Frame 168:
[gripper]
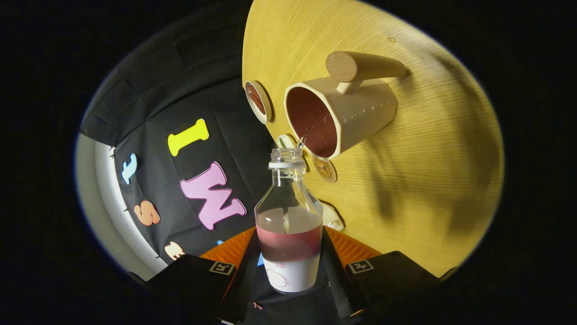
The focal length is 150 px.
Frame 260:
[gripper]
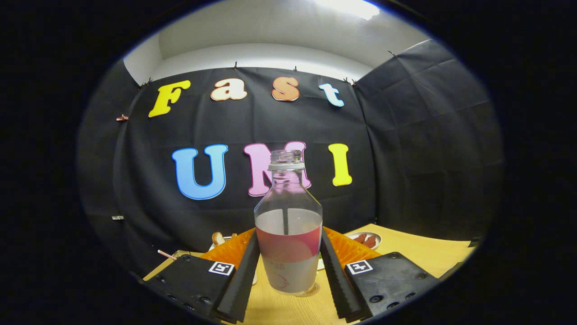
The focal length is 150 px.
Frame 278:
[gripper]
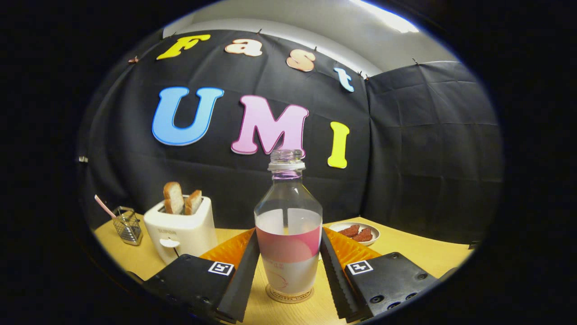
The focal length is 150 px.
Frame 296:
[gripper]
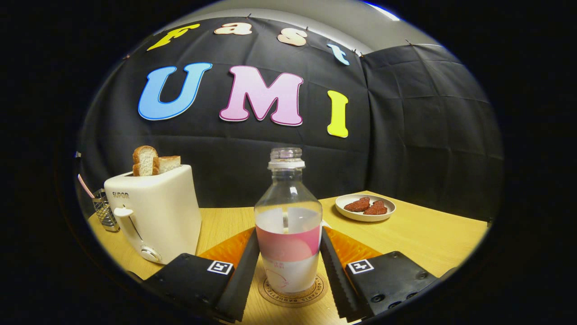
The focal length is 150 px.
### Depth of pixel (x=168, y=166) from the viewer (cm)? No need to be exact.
18 centimeters

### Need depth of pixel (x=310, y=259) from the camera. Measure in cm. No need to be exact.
11 centimeters

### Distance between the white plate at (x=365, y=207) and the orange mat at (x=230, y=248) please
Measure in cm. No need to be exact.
43 centimeters

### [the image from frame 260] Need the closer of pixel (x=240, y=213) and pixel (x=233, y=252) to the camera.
pixel (x=233, y=252)

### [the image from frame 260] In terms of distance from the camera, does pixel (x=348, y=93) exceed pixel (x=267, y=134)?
yes

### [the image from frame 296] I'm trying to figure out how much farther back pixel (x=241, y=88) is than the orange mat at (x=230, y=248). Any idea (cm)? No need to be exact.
36 centimeters

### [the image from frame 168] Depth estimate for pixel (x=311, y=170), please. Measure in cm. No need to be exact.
47 centimeters

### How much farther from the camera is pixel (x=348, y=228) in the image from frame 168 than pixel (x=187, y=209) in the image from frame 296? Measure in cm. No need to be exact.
24 centimeters

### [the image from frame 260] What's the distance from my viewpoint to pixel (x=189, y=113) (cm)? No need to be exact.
63 centimeters

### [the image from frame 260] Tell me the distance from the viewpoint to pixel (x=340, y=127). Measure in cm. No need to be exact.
98 centimeters

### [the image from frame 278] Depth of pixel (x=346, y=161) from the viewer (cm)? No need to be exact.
86 centimeters

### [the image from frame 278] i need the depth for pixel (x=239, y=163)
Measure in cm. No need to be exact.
54 centimeters

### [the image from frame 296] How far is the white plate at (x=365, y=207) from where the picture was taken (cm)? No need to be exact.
42 centimeters

